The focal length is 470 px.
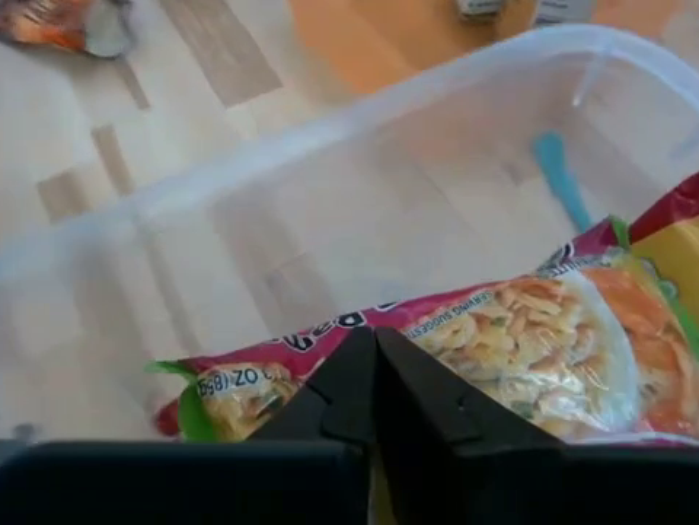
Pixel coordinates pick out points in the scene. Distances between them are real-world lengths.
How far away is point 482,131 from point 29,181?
298 mm

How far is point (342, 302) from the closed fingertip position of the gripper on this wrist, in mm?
157

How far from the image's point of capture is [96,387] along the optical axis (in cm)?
23.9

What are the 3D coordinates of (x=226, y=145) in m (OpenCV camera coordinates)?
(-0.082, -0.078, 0.312)

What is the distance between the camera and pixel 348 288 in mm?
270

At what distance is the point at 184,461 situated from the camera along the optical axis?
0.04 metres

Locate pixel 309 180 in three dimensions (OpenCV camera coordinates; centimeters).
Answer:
(-2.6, -5.2, 30.2)

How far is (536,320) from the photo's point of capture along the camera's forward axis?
0.11 metres

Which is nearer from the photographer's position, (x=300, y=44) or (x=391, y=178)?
(x=391, y=178)

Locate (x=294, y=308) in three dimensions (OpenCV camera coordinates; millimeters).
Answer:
(-31, 25, 263)

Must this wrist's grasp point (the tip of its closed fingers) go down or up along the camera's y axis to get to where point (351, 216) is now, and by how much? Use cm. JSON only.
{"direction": "up", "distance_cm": 4.7}

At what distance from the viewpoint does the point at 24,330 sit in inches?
9.83

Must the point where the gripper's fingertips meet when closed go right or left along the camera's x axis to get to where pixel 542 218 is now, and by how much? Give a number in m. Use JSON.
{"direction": "right", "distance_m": 0.112}

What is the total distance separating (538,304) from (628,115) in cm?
29.3

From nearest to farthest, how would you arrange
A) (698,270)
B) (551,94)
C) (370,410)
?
(370,410), (698,270), (551,94)

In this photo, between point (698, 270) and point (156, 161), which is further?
point (156, 161)

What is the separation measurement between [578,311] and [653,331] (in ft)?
0.06

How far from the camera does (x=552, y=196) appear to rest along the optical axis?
30.3 cm

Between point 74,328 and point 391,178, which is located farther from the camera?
point 391,178

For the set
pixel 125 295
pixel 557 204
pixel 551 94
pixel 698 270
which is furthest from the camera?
pixel 551 94

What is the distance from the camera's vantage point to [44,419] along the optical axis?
0.23 m

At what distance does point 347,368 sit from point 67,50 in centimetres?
38.2

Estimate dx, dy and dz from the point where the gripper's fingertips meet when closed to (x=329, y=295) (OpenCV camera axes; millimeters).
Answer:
(-17, -1, 158)

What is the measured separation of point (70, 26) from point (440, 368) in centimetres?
37.7

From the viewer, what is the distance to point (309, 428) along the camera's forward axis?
0.203 ft

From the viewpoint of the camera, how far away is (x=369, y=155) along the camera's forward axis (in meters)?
0.31

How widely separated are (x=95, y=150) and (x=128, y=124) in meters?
0.03
